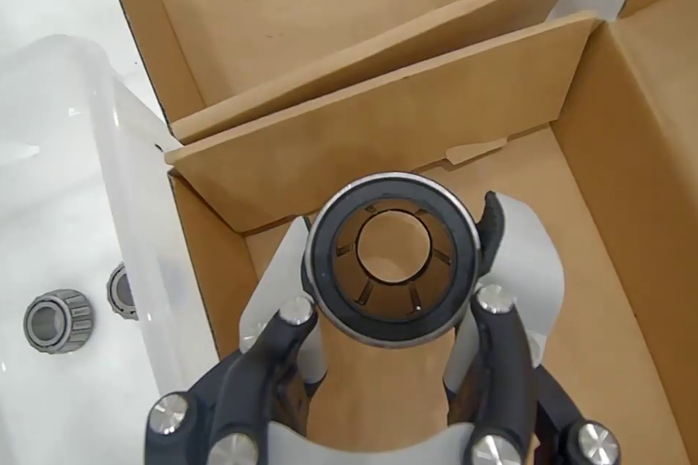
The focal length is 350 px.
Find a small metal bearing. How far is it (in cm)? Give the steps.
Location: (58, 319)
Edges: (23, 321), (94, 321)
Apparent span = 94 - 23 = 71 px
Physical span: about 4.0 cm
Depth = focal length * physical span / apparent span = 350 * 4.0 / 71 = 19.7 cm
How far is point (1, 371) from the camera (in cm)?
20.6
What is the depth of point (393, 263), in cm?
20.5
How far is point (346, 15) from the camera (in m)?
0.226
